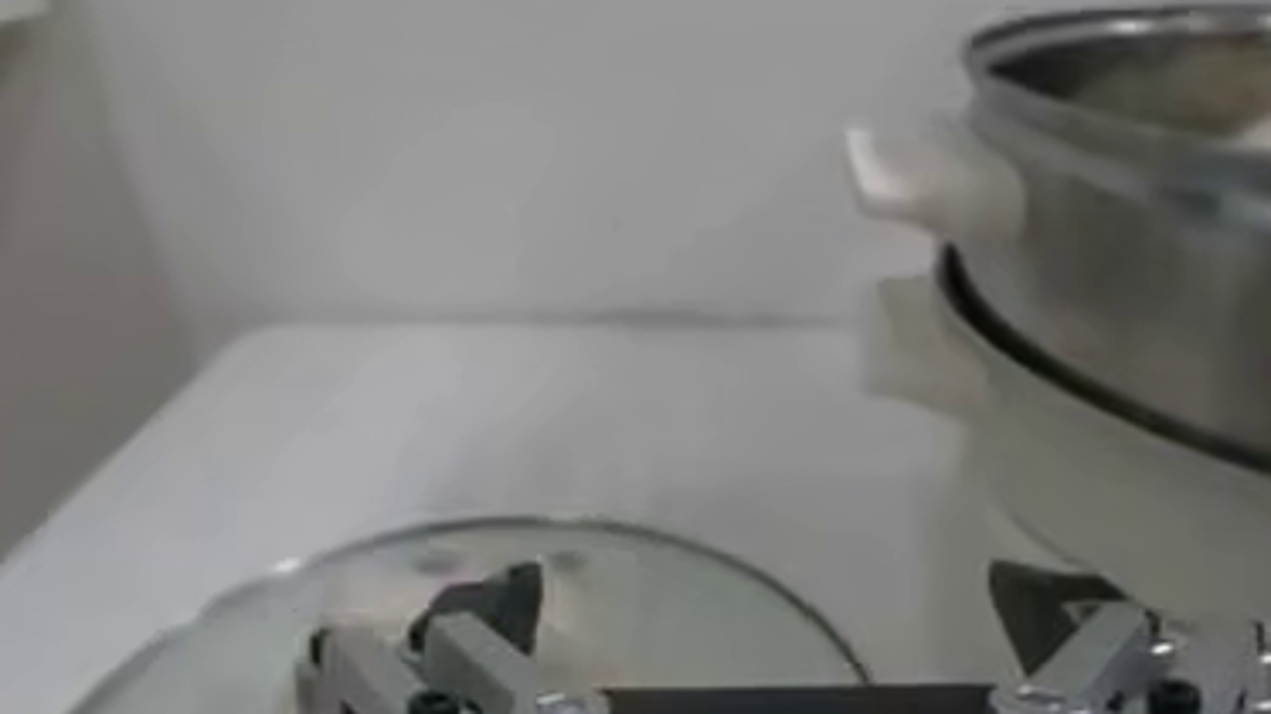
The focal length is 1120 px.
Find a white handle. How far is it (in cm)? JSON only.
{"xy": [939, 181], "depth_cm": 31.2}
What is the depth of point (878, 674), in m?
0.413
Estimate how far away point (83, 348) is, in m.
0.726
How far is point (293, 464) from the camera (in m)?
0.555
